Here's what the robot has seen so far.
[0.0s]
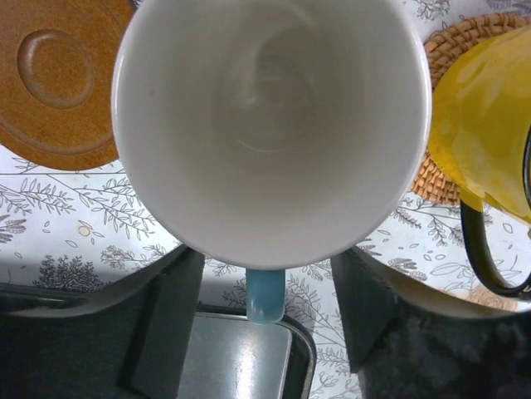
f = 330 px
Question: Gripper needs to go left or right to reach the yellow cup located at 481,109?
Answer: right

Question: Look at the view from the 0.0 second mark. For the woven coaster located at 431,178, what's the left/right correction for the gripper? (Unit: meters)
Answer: right by 0.100m

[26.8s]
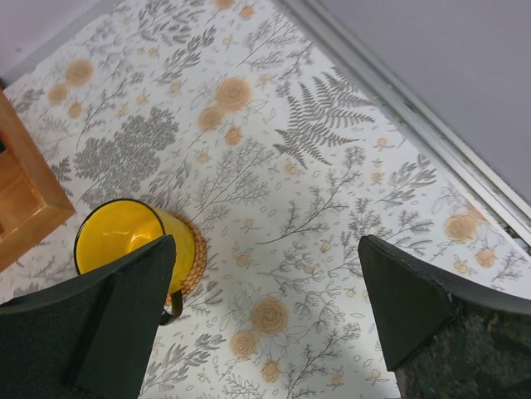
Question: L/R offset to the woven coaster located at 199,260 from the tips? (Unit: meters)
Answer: left by 0.076m

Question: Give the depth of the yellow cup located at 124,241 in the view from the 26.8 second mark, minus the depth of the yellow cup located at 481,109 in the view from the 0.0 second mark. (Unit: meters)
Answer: 0.224m

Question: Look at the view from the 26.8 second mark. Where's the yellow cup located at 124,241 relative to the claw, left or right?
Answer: left

